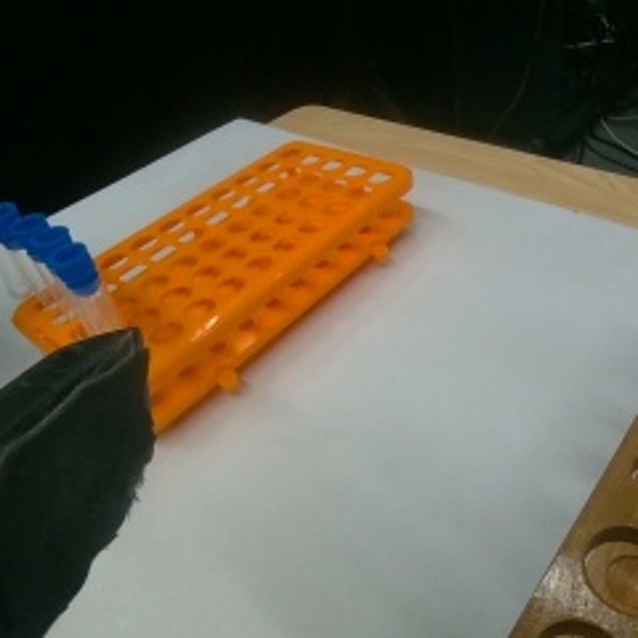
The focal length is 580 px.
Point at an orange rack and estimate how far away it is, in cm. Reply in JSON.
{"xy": [213, 277], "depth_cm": 34.0}
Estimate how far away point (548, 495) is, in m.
0.253
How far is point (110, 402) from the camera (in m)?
0.075
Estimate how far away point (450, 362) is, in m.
0.321
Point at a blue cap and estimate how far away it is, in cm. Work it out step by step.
Location: (73, 267)
Endpoints: (59, 249), (97, 287)
Apparent size = √((97 − 59)² + (287 − 249)²) = 54 px
True size ≈ 2.2 cm
Distance from the camera = focal length × true size ÷ apparent size = 580 × 2.2 ÷ 54 = 23.6 cm
